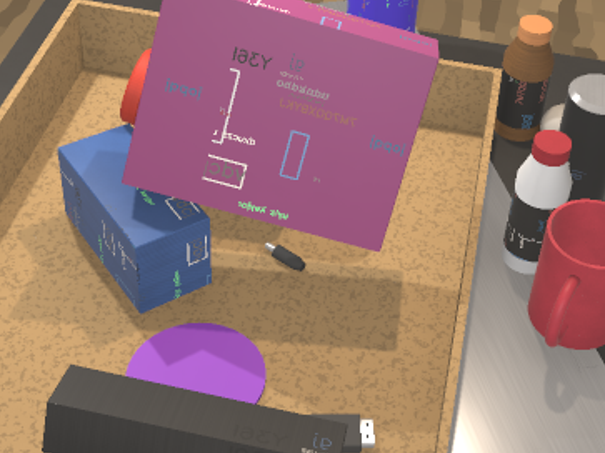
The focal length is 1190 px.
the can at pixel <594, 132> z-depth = 37.5 inches
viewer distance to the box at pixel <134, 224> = 35.7 inches
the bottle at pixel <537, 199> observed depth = 36.4 inches
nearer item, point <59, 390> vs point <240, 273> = point <59, 390>
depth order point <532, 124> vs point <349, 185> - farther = point <532, 124>
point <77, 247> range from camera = 39.0 inches
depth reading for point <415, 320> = 37.2 inches
